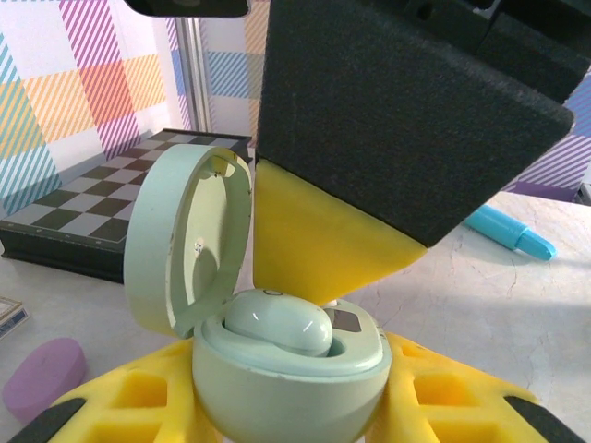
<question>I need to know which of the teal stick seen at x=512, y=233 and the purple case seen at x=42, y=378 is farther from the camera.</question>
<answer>teal stick</answer>
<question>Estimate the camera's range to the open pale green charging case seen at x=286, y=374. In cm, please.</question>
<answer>5.5</answer>
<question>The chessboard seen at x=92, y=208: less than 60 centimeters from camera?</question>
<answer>yes</answer>
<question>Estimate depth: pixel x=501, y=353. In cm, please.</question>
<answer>30.6</answer>
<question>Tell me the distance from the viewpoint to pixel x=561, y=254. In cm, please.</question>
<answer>42.2</answer>
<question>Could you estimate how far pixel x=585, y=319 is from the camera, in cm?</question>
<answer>33.8</answer>
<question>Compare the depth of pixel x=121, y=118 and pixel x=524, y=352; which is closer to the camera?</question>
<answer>pixel x=524, y=352</answer>
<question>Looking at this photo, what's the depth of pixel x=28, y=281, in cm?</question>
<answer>38.5</answer>
